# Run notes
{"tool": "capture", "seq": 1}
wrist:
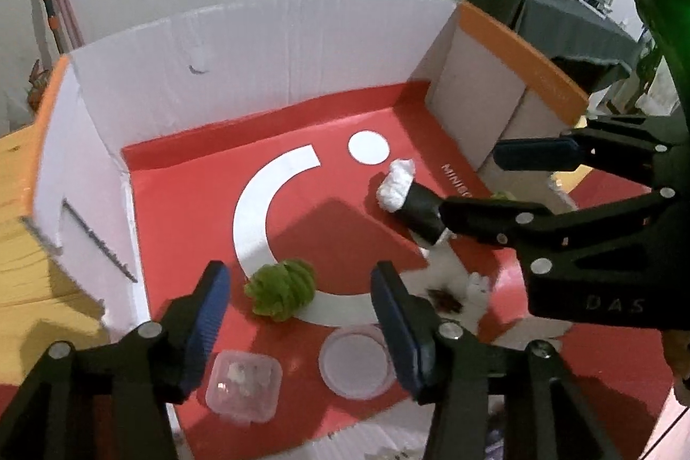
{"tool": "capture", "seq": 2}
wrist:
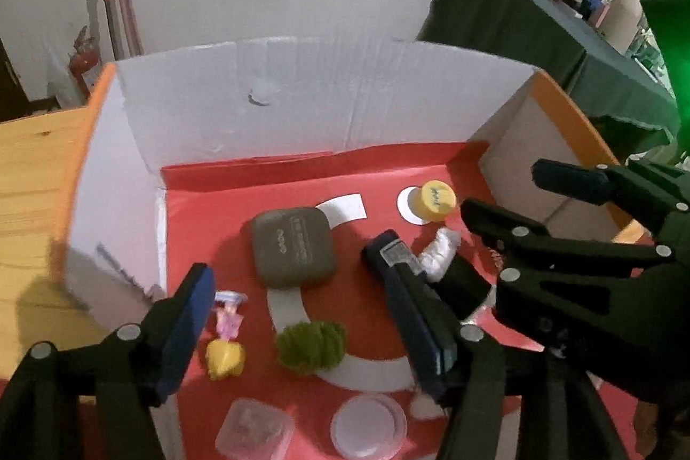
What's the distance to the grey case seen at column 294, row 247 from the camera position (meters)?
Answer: 0.183
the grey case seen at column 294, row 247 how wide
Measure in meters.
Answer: 0.046
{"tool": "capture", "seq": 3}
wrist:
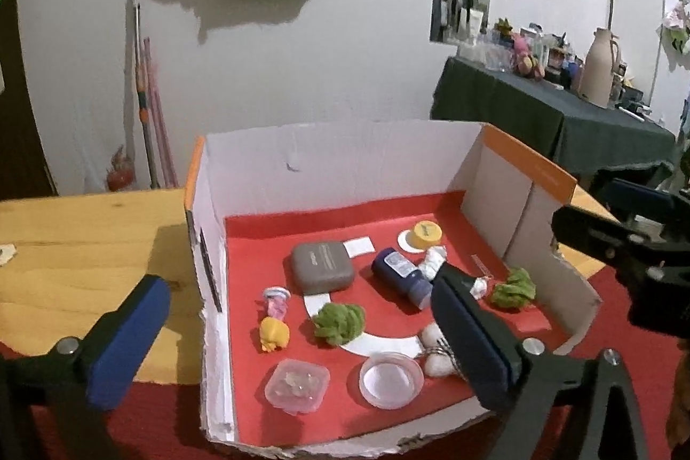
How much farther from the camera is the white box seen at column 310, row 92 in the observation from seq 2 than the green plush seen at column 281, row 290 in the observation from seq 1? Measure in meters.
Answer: 0.025
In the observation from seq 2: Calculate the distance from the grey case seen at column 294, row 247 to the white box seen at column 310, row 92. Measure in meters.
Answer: 0.087
